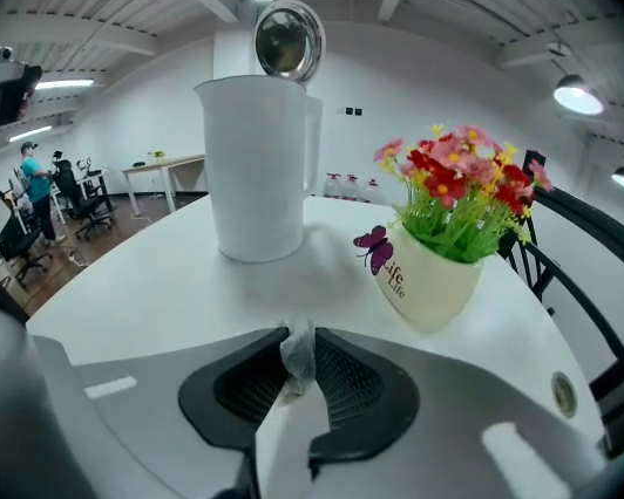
Q: How far is the spot seen at (260, 165) located from the point at (150, 216)? In meters, please.
A: 3.22 m
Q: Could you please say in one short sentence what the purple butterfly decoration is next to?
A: The purple butterfly is next to the word "Life" on the pale flower pot.
Q: Relative to the camera, is the spot seen at (260, 165) nearer than the point at (319, 206)? Reply YES or NO.
A: YES
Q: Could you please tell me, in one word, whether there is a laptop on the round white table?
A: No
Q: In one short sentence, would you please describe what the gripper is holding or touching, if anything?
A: The gripper is holding a small, whitish, crumpled item between its black fingertips.
Q: Estimate the distance between the camera and the point at (190, 202). In meters, please.
A: 2.70 m
Q: Can you tell me which is farther away, the point at (150, 216) or the point at (250, 213)?
A: the point at (150, 216)
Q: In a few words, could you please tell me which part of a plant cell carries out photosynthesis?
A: The chloroplast
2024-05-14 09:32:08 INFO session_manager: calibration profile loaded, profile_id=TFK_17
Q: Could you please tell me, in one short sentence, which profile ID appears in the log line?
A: The profile ID in the log line is TFK_17.
